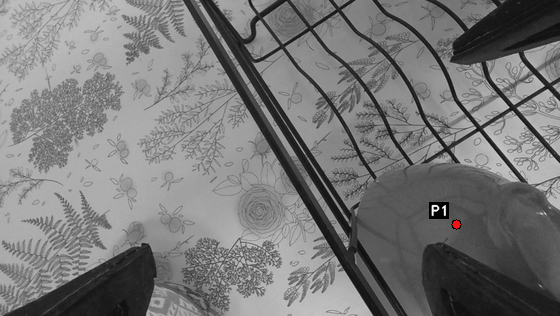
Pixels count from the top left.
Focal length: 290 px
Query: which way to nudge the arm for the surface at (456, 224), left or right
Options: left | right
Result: right
